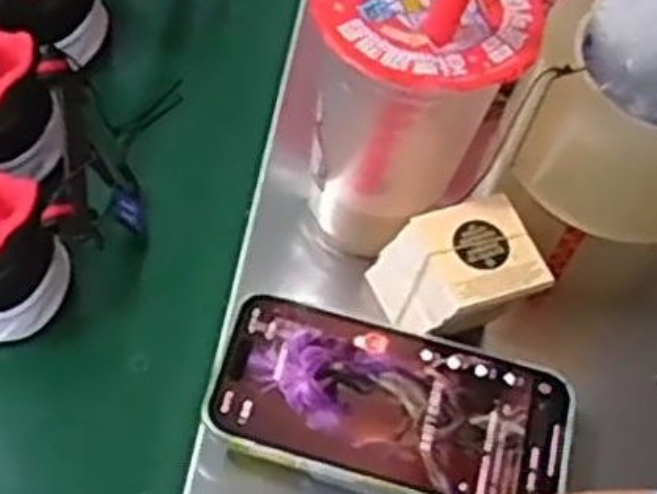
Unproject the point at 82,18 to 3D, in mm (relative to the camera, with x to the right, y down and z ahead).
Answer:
(-135, -125, 551)

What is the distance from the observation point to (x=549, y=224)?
18.24 inches

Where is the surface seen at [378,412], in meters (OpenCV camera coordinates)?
(0.021, 0.069, 0.422)

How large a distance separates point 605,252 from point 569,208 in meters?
0.027

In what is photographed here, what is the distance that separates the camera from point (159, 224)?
524 mm

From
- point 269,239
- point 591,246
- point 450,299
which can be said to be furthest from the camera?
point 269,239

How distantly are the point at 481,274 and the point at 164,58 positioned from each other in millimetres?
256

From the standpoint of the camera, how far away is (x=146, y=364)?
1.531 ft

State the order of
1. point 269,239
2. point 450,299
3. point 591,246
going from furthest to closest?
point 269,239
point 591,246
point 450,299

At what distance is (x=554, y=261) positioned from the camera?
1.549 feet

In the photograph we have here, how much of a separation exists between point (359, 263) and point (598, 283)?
0.111 meters

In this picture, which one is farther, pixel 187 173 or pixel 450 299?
pixel 187 173

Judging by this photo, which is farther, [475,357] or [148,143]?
[148,143]

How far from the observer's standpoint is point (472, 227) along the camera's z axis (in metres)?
0.424

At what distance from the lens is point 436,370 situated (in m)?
0.435

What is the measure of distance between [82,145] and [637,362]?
0.279 meters

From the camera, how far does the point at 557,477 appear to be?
417 mm

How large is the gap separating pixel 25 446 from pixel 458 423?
192mm

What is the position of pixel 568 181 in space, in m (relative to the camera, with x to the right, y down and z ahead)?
(0.101, -0.027, 0.446)

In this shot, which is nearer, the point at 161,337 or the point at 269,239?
the point at 161,337

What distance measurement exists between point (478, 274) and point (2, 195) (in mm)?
218

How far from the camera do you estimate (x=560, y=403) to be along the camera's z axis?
43.5cm

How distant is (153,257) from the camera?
0.508 meters
